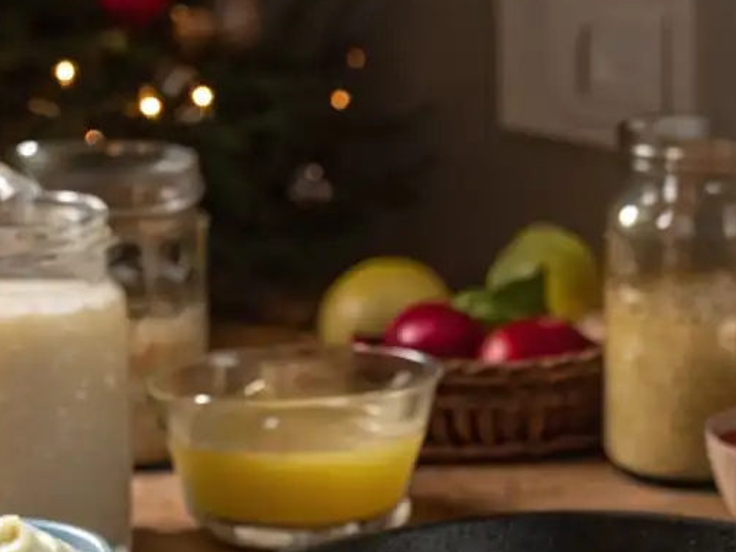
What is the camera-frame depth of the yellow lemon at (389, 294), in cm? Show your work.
Edge pixels: (318, 336), (436, 273)
True size across the view ≈ 6.2 cm
Apparent size = √((436 − 318)² + (336 − 273)²) = 134 px
Focal length ≈ 3870 px
Depth = focal length × true size ÷ apparent size = 3870 × 6.2 ÷ 134 = 179.1 cm
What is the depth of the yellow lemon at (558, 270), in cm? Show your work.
Edge pixels: (495, 257), (599, 305)
True size across the view ≈ 5.4 cm
Apparent size = √((599 − 495)² + (305 − 257)²) = 115 px
Depth = focal length × true size ÷ apparent size = 3870 × 5.4 ÷ 115 = 181.7 cm
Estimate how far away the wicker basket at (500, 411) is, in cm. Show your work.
Edge pixels: (429, 415), (602, 400)
True size across the view ≈ 7.5 cm
Apparent size = √((602 − 429)² + (415 − 400)²) = 174 px
Depth = focal length × true size ÷ apparent size = 3870 × 7.5 ÷ 174 = 166.8 cm
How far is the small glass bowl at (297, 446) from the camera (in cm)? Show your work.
Edge pixels: (154, 394), (435, 394)
True size across the view ≈ 11.2 cm
Apparent size = 435 − 154 = 281 px
Depth = focal length × true size ÷ apparent size = 3870 × 11.2 ÷ 281 = 154.2 cm
